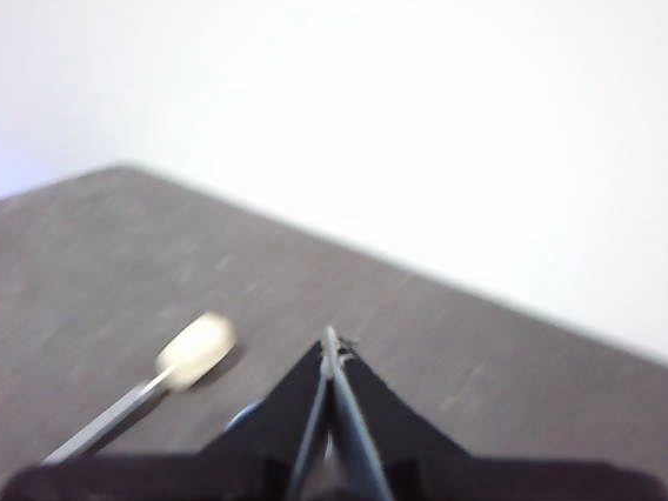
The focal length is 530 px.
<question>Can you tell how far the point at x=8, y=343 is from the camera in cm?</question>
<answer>61.5</answer>
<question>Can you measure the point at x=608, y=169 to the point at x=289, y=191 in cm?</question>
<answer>50.0</answer>
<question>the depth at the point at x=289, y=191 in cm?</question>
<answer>94.0</answer>
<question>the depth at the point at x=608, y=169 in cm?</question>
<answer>68.6</answer>
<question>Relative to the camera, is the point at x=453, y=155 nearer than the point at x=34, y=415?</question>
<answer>No.</answer>
